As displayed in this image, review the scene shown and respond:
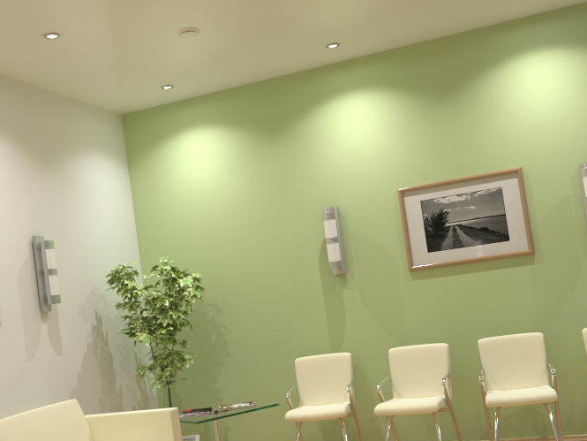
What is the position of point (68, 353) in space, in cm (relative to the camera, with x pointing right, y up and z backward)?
(-178, -104, -606)

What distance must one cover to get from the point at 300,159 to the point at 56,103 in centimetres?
212

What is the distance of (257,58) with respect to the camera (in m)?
6.42

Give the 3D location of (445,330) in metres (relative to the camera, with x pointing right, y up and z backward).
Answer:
(1.24, -0.90, -6.45)

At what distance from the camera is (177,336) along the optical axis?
23.7 feet

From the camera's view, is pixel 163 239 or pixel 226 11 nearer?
pixel 226 11

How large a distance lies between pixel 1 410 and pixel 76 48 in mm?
2582

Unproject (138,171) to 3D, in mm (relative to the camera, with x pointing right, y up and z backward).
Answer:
(-1481, 470, -7429)

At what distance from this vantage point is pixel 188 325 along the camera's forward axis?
6.92 meters

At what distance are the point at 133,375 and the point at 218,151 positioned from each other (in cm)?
216

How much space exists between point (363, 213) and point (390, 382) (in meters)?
1.44

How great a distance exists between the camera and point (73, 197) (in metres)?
6.50

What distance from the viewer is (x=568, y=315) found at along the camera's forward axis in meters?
6.16

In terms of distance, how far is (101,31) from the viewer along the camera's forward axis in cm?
531

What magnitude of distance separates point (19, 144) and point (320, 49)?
2.50 meters

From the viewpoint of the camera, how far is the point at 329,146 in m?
6.84

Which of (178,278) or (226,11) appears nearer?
(226,11)

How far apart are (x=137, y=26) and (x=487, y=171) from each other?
9.79ft

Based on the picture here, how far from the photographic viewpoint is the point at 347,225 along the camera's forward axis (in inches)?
266

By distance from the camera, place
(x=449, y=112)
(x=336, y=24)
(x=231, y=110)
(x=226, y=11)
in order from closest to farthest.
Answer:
(x=226, y=11)
(x=336, y=24)
(x=449, y=112)
(x=231, y=110)

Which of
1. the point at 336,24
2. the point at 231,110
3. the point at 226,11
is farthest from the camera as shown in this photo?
the point at 231,110

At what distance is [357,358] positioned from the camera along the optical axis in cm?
667
